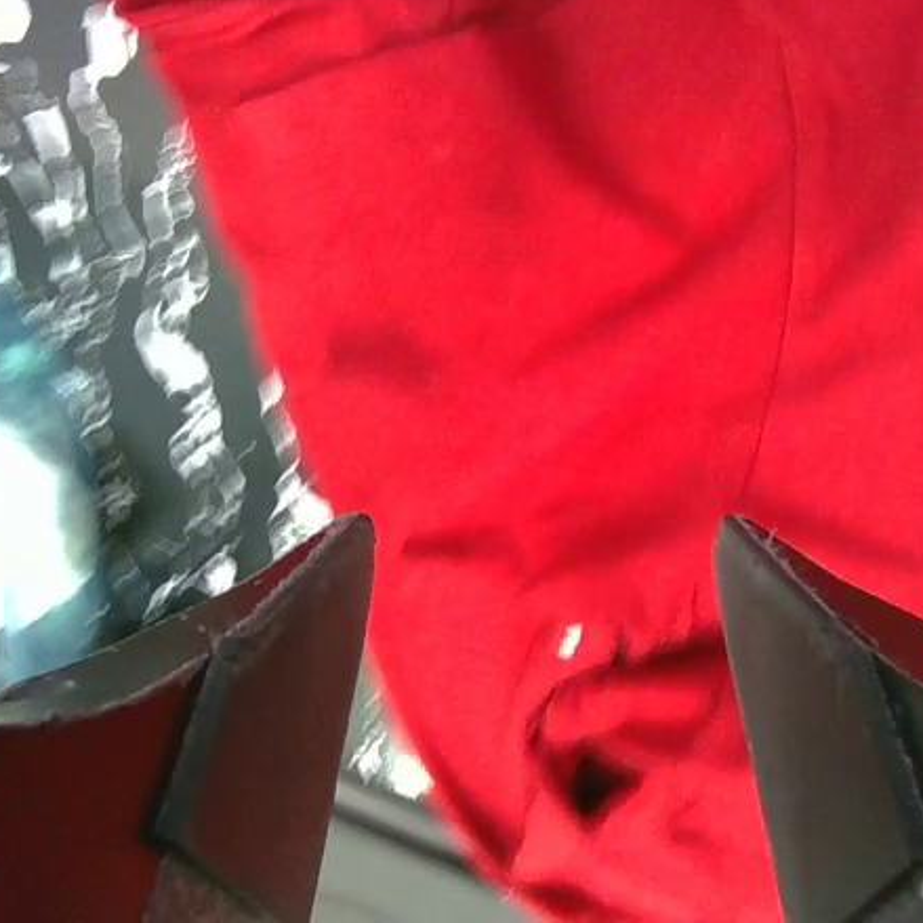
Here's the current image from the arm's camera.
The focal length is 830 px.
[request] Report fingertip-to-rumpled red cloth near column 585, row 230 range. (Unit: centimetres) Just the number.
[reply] 13.0
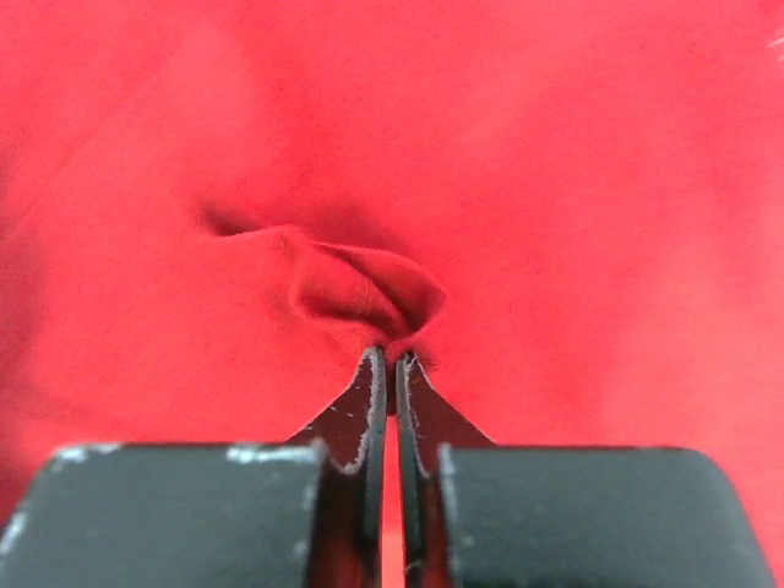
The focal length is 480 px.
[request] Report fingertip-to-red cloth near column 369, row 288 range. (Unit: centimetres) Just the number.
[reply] 2.7
